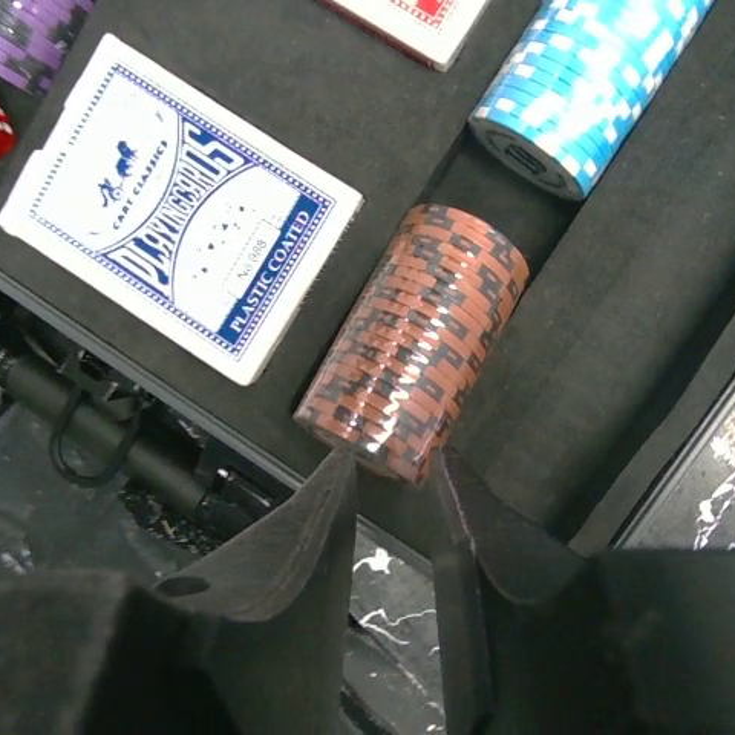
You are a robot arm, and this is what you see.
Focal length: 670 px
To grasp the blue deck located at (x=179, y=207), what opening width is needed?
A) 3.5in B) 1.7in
A)
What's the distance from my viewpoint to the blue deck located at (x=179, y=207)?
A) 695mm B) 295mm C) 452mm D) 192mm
D)
